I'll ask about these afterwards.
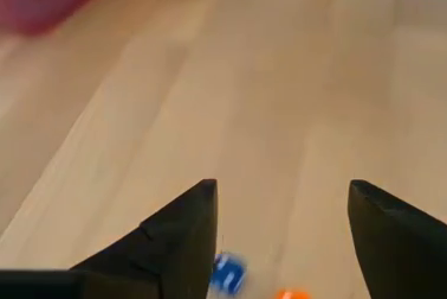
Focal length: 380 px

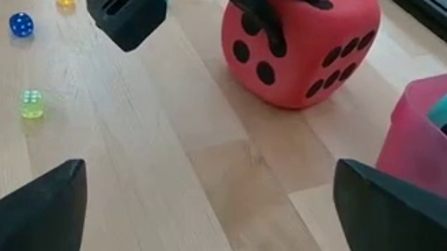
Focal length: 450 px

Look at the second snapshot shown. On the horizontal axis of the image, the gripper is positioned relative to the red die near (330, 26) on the left.
